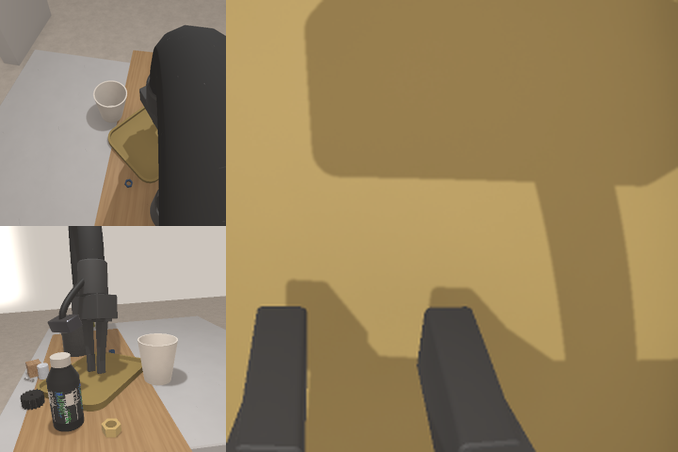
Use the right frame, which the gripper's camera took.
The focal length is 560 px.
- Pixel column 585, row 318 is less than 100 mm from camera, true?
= no
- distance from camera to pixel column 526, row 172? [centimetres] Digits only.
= 12.4
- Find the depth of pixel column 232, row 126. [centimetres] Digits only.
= 11.7
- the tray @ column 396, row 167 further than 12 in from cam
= no
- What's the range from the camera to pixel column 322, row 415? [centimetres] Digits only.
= 13.8
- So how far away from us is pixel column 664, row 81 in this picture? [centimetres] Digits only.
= 12.1
